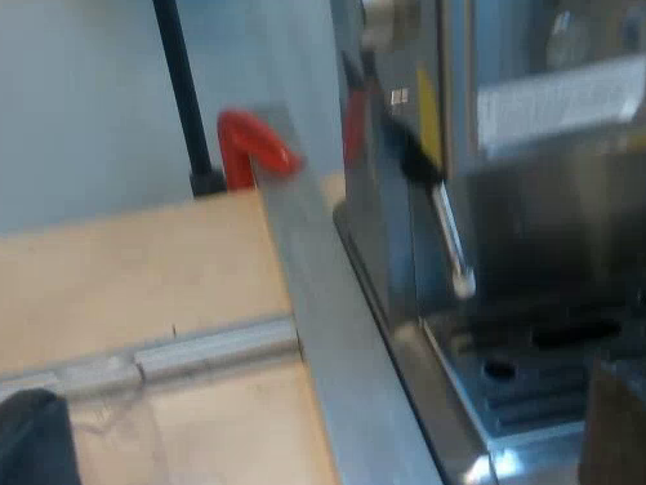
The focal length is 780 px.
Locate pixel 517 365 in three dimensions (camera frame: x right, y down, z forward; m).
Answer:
(0.111, 0.071, 0.452)

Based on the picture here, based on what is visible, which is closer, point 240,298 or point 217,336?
point 217,336

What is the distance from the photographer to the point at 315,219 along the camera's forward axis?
2.104 feet

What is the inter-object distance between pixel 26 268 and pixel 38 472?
26.38 inches

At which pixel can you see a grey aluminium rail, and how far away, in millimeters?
(329, 339), 493 millimeters

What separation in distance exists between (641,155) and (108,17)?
0.801 meters

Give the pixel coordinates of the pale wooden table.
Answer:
(136, 276)

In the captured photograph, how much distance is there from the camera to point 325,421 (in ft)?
1.413

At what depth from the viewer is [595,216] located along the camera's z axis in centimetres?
51.0

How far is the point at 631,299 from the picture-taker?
50.4 centimetres

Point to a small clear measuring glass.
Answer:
(130,461)

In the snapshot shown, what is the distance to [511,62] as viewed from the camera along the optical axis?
0.304 m

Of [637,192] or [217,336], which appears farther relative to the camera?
[217,336]

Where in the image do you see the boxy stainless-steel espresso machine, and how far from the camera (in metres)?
(522, 185), 0.489 metres

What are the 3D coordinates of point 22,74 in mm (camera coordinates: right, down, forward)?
(-418, -234, 1088)

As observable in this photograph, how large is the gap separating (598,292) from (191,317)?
31.2 centimetres

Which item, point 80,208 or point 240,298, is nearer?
point 240,298

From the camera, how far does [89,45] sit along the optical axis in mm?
1086

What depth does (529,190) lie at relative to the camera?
0.492 metres

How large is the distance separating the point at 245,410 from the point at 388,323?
11.8 cm

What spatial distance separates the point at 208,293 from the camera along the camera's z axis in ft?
2.169
